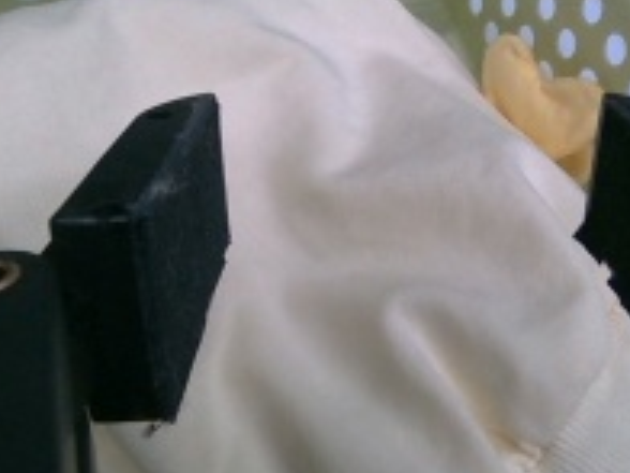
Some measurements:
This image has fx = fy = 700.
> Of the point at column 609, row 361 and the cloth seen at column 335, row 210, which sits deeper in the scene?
cloth seen at column 335, row 210
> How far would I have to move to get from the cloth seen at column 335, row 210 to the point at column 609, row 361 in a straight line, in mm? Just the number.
72
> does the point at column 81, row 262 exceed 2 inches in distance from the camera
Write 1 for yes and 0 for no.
1
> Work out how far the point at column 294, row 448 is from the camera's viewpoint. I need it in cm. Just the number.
14.5
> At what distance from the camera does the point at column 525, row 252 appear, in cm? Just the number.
15.8
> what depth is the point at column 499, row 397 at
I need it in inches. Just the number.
5.6
